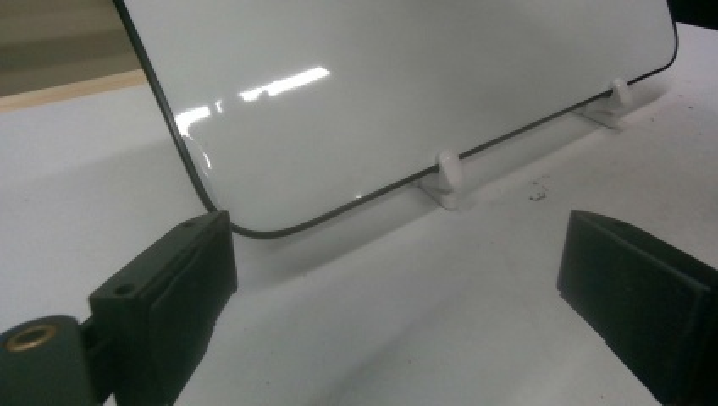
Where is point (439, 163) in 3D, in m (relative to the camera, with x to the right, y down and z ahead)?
(0.045, -0.021, 0.200)

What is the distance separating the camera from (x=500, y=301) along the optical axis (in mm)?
172

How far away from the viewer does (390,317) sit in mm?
167

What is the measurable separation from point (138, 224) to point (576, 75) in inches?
11.72

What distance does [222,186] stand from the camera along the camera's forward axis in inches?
6.17

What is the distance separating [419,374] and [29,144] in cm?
30.8

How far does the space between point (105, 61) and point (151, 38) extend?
118.0cm

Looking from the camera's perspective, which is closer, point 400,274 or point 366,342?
point 366,342

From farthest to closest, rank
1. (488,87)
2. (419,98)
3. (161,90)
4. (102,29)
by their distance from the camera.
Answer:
(102,29), (488,87), (419,98), (161,90)

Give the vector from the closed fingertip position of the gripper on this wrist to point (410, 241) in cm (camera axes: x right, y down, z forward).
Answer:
(1.8, 1.4, 8.7)

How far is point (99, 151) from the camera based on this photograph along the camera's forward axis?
25.8 cm

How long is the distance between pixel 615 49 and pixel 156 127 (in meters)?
0.352

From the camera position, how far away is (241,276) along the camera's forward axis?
18.3cm

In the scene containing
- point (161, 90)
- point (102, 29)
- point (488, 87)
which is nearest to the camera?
point (161, 90)

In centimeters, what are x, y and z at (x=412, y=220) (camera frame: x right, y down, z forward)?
(3.1, 1.1, 21.0)

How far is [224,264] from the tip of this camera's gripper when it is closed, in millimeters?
50

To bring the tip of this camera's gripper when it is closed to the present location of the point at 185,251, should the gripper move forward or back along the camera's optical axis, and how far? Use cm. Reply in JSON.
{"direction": "back", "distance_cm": 4.0}

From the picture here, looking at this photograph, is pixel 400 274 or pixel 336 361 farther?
pixel 400 274

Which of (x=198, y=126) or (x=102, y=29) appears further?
(x=102, y=29)

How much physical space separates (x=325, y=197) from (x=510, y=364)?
0.353ft

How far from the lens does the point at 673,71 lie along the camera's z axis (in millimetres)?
358

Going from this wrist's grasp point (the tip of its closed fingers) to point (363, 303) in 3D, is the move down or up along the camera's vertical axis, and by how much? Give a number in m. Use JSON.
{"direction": "down", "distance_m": 0.041}

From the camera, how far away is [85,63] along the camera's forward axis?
41.21 inches

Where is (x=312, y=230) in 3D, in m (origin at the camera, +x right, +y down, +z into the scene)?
(-0.025, 0.016, 0.204)

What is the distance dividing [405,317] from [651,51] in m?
0.304

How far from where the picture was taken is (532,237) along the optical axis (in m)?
0.201

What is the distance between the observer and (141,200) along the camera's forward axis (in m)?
0.223
